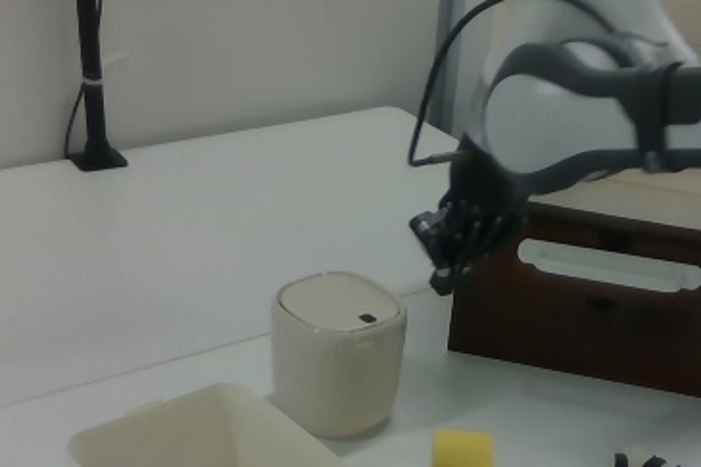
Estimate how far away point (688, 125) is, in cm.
72.0
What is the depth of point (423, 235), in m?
1.009
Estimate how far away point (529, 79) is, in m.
0.783
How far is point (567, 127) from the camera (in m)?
0.773
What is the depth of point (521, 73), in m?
0.788
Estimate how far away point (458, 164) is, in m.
0.989
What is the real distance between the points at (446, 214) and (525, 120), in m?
0.229
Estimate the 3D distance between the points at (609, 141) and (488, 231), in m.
0.292
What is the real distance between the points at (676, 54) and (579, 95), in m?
0.121
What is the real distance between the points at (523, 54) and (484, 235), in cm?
26.7
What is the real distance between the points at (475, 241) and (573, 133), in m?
0.294
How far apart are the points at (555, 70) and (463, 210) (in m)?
0.244
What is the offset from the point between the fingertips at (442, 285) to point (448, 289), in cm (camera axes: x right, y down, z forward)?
0.5, 0.5, -1.2
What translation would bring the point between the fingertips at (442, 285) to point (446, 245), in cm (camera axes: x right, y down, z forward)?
0.3, -3.3, -3.8
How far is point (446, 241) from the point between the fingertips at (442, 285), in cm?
5.5
